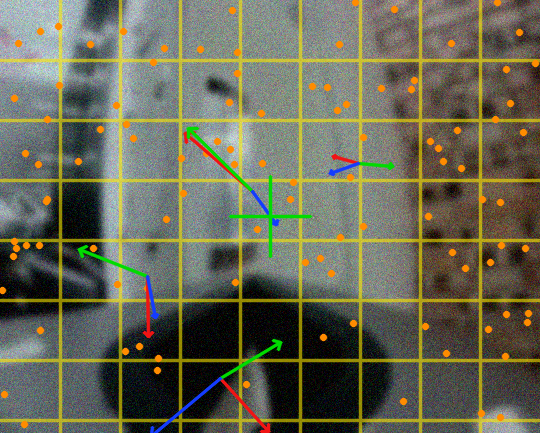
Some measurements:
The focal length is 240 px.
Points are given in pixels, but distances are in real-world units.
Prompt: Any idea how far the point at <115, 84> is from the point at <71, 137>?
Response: 29.6 cm

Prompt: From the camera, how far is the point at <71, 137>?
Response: 76.8 cm

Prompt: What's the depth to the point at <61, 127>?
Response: 73.9 cm

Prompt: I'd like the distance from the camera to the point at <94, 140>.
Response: 78.7 cm

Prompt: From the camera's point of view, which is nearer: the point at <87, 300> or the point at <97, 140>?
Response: the point at <87, 300>

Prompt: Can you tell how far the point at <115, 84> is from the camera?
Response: 81.3 cm

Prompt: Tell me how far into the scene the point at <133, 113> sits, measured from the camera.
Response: 82.5 cm

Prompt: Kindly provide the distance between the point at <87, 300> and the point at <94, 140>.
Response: 84.6 cm

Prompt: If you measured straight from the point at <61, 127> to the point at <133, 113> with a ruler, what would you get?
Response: 32.8 cm

